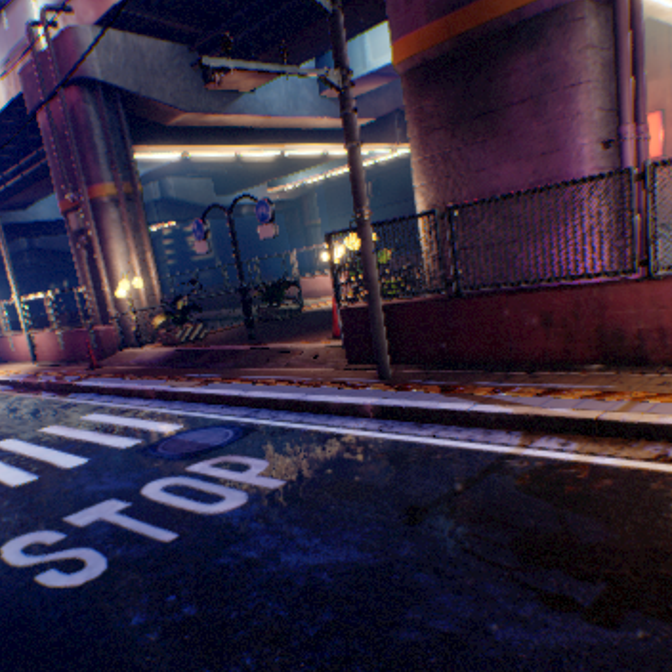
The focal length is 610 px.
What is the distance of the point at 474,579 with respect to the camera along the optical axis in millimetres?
3779

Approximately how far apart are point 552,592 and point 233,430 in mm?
5505

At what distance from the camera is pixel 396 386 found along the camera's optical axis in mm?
8553

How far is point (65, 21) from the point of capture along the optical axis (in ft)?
62.4

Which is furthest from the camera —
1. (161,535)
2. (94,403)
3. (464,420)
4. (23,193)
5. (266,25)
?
(23,193)

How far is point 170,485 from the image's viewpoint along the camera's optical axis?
20.9 ft

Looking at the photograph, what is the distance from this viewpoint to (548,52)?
9285mm

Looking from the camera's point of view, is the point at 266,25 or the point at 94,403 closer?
the point at 94,403

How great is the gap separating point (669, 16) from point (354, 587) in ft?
61.8

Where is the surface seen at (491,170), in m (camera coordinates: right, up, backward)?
(2.37, 2.49, -10.13)

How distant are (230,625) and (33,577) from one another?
2074mm

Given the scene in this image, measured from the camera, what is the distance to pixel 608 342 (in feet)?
25.4

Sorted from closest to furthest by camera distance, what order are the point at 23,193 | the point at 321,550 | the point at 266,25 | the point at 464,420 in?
1. the point at 321,550
2. the point at 464,420
3. the point at 266,25
4. the point at 23,193

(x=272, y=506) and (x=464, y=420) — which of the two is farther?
(x=464, y=420)

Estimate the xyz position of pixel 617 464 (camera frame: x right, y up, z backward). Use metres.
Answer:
(2.36, -1.13, -5.30)

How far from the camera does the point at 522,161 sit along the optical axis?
9.79m

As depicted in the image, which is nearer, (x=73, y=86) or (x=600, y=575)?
(x=600, y=575)

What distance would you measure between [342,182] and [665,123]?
44.6 meters

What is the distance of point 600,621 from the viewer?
10.6 feet

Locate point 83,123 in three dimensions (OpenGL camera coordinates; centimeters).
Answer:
(-750, 614, -1824)

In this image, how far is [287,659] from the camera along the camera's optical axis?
10.5 ft

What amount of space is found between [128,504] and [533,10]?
850 cm

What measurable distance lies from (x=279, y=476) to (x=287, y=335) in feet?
30.6
